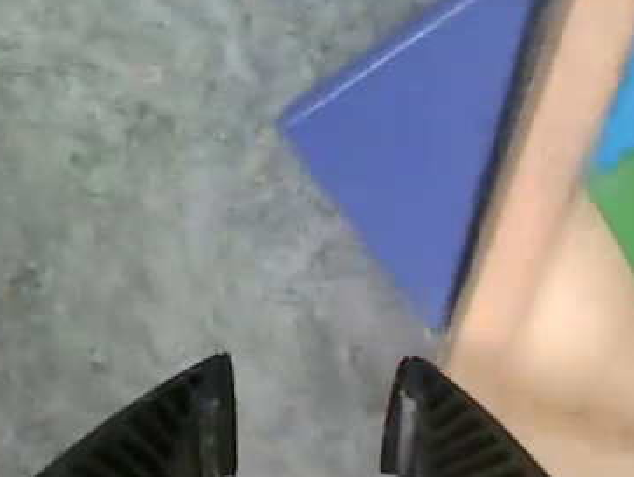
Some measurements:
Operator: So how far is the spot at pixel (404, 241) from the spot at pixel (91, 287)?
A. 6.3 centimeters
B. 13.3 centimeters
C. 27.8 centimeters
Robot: A
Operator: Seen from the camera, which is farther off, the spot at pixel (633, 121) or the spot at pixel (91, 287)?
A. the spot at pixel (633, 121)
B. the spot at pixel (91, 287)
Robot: B
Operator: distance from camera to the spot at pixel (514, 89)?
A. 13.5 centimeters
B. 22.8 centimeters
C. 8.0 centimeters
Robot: A
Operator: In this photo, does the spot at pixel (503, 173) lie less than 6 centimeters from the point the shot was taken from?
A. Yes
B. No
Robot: B
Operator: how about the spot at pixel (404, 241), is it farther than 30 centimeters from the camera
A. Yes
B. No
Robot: B
